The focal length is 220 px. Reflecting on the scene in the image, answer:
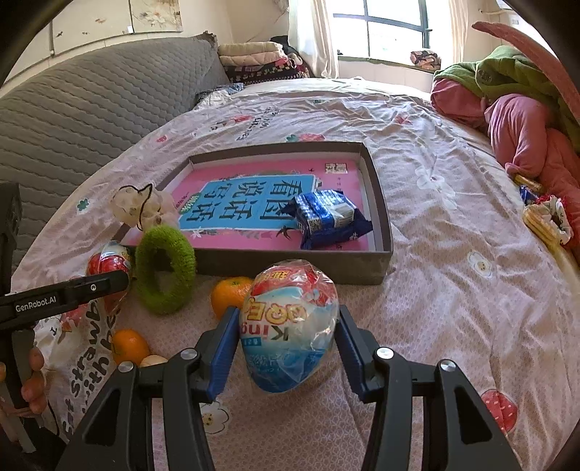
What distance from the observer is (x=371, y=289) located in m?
0.17

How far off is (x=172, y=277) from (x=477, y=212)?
1.241ft

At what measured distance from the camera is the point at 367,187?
0.25 metres

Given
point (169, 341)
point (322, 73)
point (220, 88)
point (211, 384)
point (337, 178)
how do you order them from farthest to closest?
point (322, 73)
point (220, 88)
point (337, 178)
point (169, 341)
point (211, 384)

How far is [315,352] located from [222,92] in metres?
1.14

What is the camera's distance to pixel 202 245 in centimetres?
22.1

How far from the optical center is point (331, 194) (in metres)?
0.21

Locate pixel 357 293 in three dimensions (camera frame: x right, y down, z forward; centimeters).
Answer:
(5.4, 3.1, 16.5)

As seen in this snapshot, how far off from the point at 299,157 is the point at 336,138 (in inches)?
5.15

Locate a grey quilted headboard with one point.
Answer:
(73, 109)

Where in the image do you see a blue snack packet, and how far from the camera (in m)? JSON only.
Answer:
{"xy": [326, 217], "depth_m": 0.180}

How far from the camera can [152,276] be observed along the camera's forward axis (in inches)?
7.25

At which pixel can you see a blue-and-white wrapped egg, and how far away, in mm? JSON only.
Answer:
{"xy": [290, 326], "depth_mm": 92}

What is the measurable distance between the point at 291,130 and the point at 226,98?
0.67 m

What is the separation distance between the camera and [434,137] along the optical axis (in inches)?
14.58

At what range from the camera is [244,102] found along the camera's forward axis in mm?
695

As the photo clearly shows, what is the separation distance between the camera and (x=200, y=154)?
34.9 cm

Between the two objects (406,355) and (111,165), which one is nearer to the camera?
(406,355)

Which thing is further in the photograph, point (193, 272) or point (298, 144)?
point (298, 144)

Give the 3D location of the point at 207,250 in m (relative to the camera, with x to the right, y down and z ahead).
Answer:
(-0.065, -0.002, 0.173)
